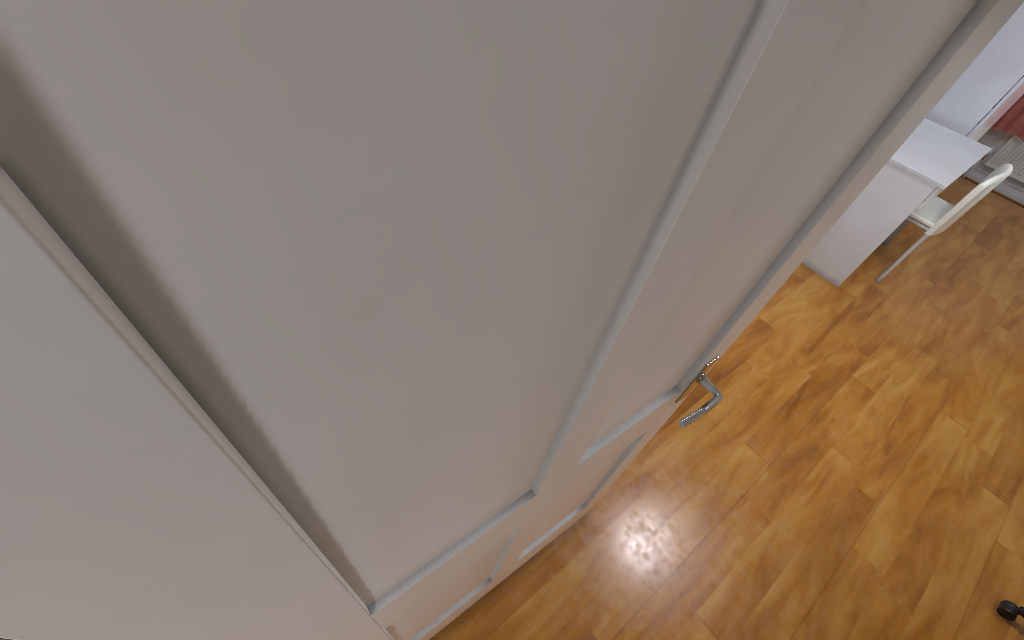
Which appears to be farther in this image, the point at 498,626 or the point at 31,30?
the point at 498,626

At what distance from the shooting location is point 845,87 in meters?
0.363

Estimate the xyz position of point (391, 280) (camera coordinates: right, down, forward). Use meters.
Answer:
(-0.054, -0.018, 0.200)

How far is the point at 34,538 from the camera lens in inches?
6.31

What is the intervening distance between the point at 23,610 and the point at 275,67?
239mm

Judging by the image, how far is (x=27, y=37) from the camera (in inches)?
3.50

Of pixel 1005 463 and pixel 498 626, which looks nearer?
pixel 498 626

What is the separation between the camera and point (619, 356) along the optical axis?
1.513 feet

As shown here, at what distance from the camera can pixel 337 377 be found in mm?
225

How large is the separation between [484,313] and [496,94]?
0.426 ft

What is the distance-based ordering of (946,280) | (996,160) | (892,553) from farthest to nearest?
(996,160) → (946,280) → (892,553)

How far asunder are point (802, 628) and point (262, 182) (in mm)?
2118

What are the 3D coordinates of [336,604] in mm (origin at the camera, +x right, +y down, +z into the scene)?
(-181, 294, 464)

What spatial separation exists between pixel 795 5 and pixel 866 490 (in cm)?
238.2

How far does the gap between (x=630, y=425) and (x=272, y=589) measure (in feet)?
2.158

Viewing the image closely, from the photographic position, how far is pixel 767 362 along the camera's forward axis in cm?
232.6

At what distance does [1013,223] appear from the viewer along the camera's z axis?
3.591m

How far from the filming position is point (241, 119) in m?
0.121

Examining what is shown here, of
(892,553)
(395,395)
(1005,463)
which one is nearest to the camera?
(395,395)

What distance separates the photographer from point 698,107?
0.829ft

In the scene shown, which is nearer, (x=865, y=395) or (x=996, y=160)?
(x=865, y=395)

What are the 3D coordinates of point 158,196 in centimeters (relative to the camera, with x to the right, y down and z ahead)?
(-9.6, -3.3, 12.2)

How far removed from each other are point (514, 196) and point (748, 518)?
2.026 metres
